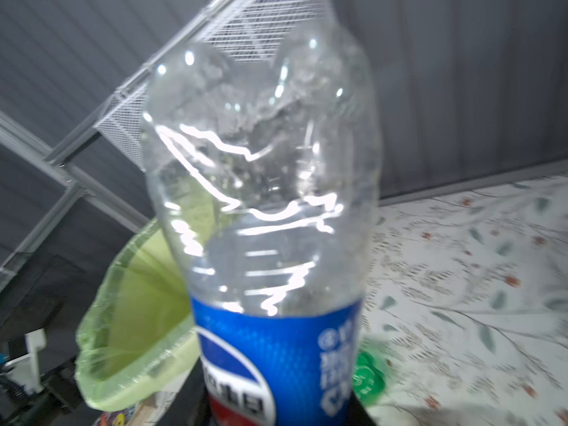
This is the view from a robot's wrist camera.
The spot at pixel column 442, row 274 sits 42 centimetres from the camera.
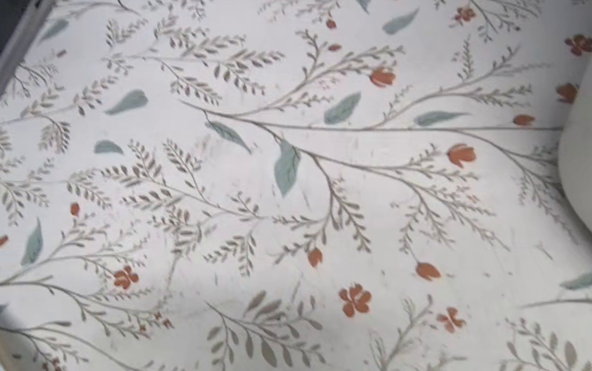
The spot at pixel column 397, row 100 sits 34 centimetres from the camera.
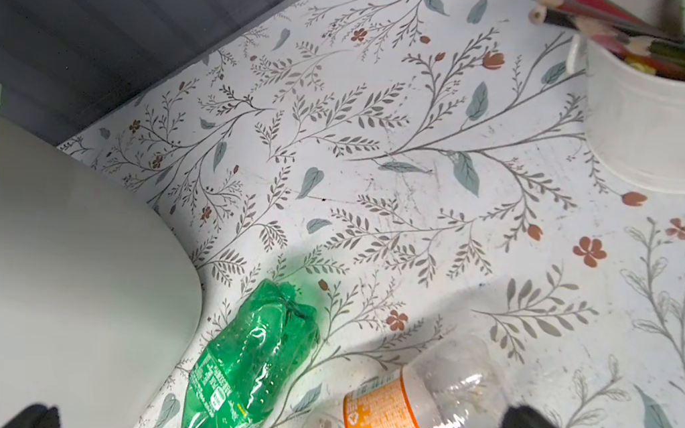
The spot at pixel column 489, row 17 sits 38 centimetres from the camera.
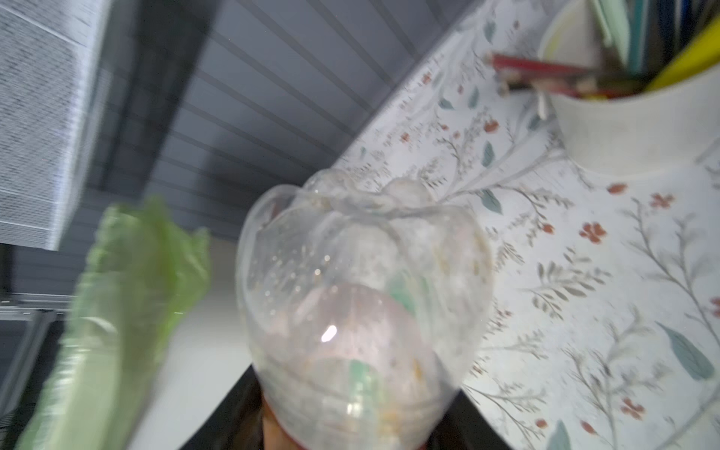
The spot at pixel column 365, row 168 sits 45 centimetres from the camera.
